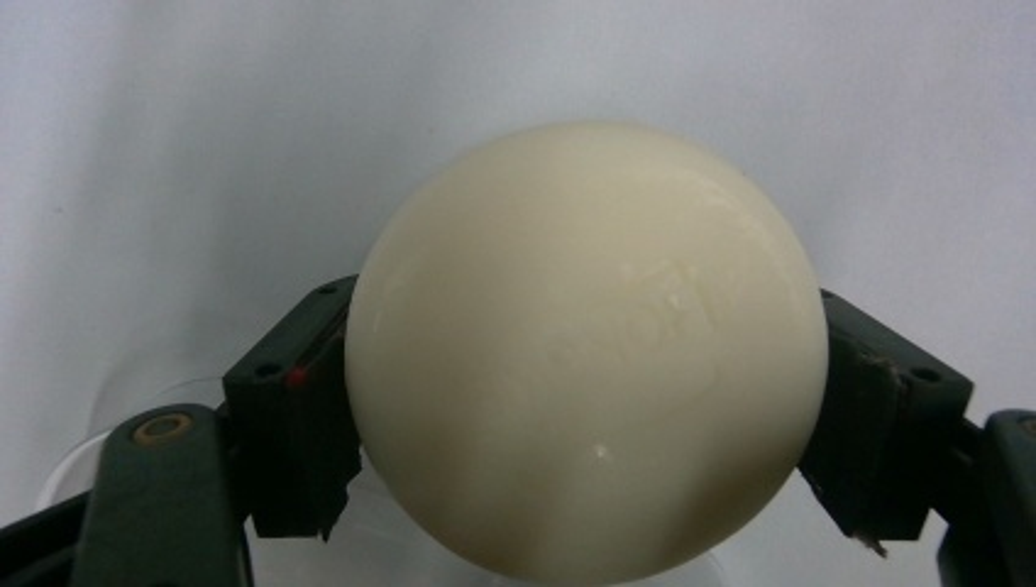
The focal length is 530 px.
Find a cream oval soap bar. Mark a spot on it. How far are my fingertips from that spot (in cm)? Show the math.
Where the fingertips would meet: pixel (563, 329), depth ≈ 11.4 cm
Cream oval soap bar: pixel (587, 336), depth ≈ 6.7 cm
Ahead = object depth - fingertip depth = 6.7 - 11.4 = -4.7 cm
Right of the fingertips ≈ -0.1 cm
Down from the fingertips ≈ -0.2 cm
Straight-line distance = √(ahead² + right² + down²) = √((-4.7)² + (-0.1)² + (-0.2)²) = 4.7 cm
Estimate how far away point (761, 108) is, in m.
0.097
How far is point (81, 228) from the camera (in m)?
0.102
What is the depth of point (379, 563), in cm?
11.7
